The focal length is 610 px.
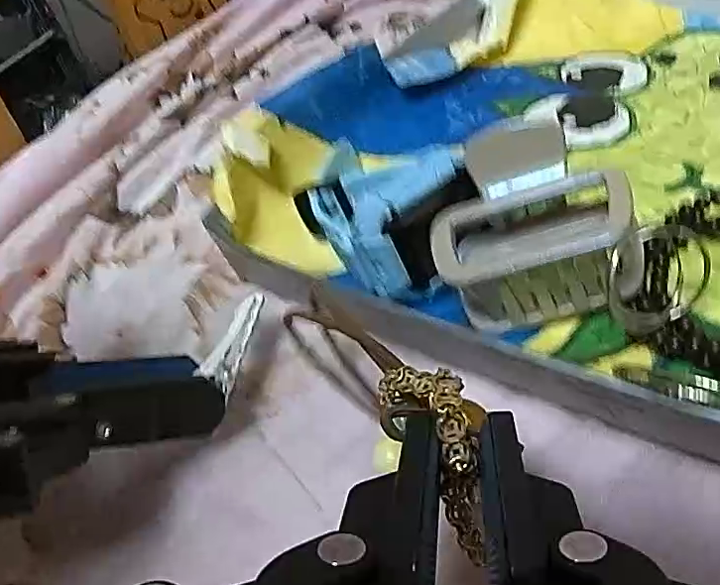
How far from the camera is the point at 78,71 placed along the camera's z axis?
1843mm

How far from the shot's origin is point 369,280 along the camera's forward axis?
20.2 cm

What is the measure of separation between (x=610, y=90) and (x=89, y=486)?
283mm

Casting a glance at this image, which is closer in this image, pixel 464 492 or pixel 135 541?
pixel 464 492

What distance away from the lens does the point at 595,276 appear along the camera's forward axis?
0.16 metres

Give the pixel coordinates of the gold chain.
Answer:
(442,427)

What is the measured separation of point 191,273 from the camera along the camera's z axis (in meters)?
0.28

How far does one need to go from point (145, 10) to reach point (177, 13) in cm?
3.6

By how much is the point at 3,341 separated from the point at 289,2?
1.432 feet

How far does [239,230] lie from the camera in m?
0.25

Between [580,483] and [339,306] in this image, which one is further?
[339,306]

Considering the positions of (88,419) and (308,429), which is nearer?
(88,419)

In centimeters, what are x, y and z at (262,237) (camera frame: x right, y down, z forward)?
(-4.3, -2.4, 26.4)

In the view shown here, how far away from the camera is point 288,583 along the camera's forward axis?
0.07 metres

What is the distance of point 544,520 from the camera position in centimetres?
8.5

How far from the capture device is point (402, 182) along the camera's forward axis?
7.63 inches

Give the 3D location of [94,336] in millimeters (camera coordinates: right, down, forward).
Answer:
(-130, 22, 277)
